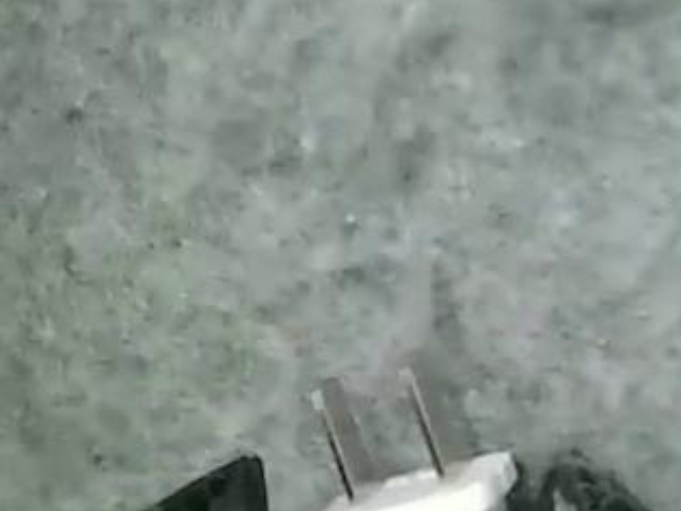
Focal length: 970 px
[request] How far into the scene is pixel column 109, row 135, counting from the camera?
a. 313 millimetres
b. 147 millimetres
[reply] b
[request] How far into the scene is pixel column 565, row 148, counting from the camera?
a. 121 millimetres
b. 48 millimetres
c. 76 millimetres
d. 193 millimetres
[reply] a
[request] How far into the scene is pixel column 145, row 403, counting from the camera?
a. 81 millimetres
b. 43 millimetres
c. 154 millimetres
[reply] c
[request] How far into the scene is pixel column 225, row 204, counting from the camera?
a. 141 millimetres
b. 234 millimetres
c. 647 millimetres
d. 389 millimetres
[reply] a
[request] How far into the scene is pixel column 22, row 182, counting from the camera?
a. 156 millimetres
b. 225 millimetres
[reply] a
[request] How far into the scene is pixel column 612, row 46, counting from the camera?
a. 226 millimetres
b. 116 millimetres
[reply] b
